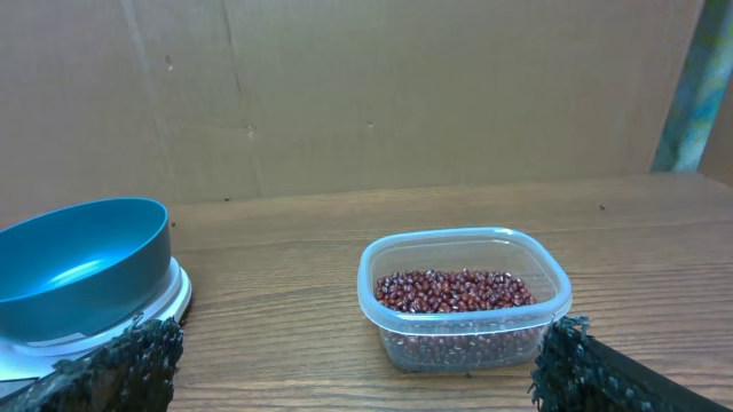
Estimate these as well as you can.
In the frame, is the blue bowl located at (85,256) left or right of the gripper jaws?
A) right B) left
B

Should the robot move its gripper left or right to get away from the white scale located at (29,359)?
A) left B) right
B

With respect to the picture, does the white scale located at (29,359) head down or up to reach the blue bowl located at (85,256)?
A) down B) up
B

